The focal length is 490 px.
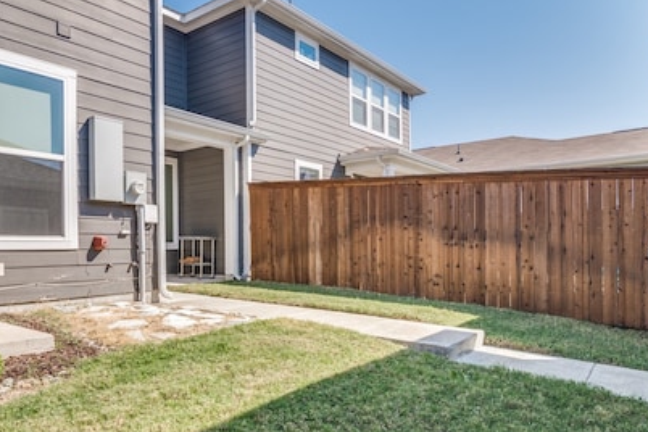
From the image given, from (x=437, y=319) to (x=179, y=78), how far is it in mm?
7373

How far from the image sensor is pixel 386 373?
3287 mm

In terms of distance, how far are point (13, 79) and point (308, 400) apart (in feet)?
13.2

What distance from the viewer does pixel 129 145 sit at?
5350mm

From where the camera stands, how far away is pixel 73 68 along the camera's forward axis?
16.0 ft

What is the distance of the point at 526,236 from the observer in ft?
21.0

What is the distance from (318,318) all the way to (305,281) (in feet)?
9.62

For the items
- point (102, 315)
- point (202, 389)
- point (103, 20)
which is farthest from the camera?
point (103, 20)

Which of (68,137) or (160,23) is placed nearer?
(68,137)

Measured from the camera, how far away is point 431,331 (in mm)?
4511

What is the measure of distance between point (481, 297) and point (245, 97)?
5.34 m

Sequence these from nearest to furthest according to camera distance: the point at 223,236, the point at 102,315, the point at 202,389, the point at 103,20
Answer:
the point at 202,389 → the point at 102,315 → the point at 103,20 → the point at 223,236

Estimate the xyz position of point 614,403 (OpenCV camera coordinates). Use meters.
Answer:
(1.72, 1.12, 2.99)

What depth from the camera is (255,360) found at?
331 cm

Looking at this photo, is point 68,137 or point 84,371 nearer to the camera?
point 84,371

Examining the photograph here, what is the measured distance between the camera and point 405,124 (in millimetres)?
14109

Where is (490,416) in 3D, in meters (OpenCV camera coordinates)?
(0.91, 1.10, 2.69)

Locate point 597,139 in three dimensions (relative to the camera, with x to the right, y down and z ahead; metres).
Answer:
(8.64, -2.38, 16.62)

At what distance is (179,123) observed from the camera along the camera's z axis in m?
7.48

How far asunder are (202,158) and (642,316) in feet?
23.6

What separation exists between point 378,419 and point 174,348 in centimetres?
164

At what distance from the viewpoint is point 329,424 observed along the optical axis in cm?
245

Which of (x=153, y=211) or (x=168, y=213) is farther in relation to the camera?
(x=168, y=213)
